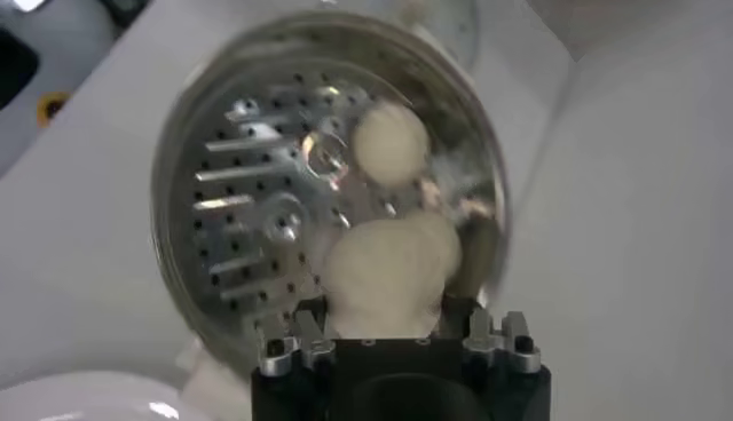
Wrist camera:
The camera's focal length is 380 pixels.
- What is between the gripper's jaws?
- A pale, rounded bun-like item
- What is the true 3D distance from the spot near (246, 199) to the white bun near (389, 140)?
- approximately 13.4 cm
- Okay, the point at (39, 318) versus the point at (495, 106): which one's closer to the camera?
- the point at (39, 318)
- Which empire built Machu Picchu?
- The Inca Empire
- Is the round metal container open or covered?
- The round metal container is open.
- distance from camera to the point at (135, 255)?
- approximately 40.7 cm
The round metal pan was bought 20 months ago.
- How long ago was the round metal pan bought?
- 20 months ago
- how far away is the spot near (246, 199) from the camera in this shot
- approximately 31.7 cm
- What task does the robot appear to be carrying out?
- Moving food in or out of a steamer
